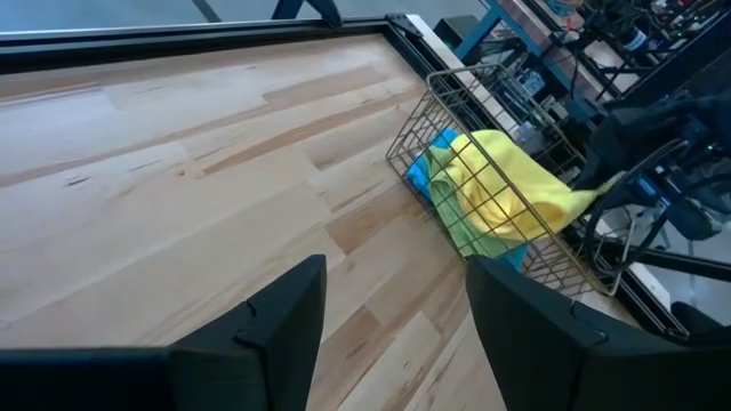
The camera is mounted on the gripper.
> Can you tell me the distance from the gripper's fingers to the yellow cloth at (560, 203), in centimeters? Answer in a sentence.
That's about 33.9 cm.
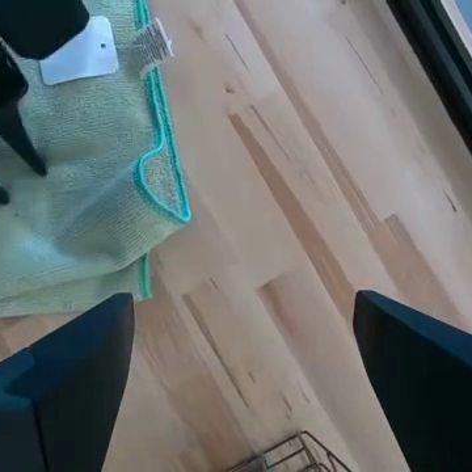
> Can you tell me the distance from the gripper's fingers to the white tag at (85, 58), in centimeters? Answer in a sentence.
That's about 24.4 cm.
